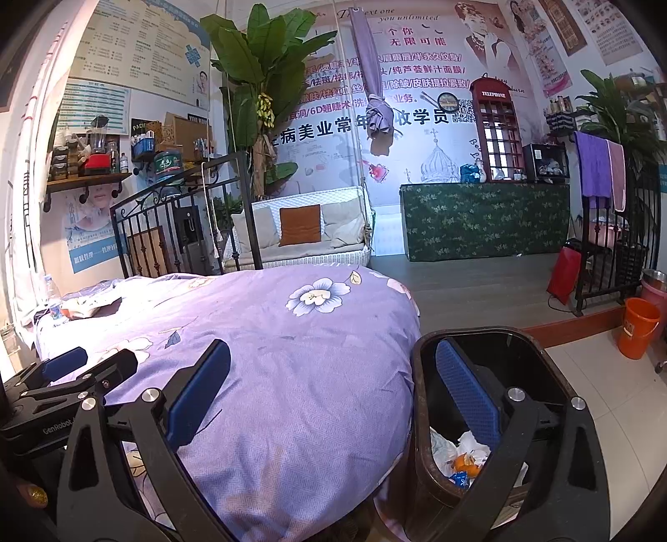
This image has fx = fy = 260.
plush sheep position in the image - not in the image
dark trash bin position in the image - (421, 400)
